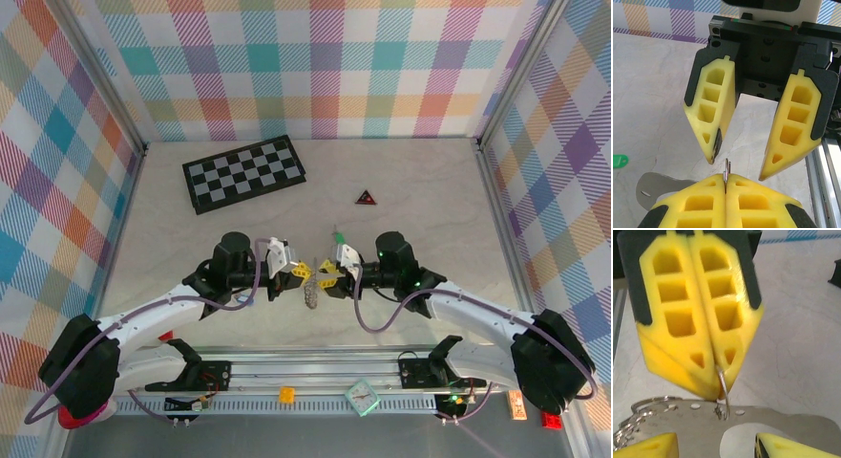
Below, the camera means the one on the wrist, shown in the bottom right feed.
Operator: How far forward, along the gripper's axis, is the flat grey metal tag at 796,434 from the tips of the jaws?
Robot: About 12.9 cm
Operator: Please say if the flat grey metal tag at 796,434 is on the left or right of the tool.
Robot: Right
